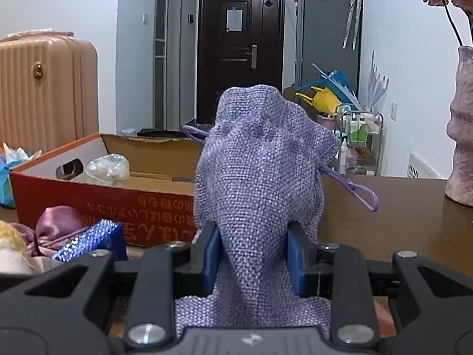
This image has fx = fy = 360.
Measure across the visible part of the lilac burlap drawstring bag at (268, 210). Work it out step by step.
Physical size ≈ 6.2 cm
Edges: (193, 206), (321, 213)
Size in pixels = sqrt((321 - 193)^2 + (213 - 206)^2) = 128 px
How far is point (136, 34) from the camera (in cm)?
302.7
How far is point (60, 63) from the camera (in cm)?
51.9
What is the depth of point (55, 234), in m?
0.278
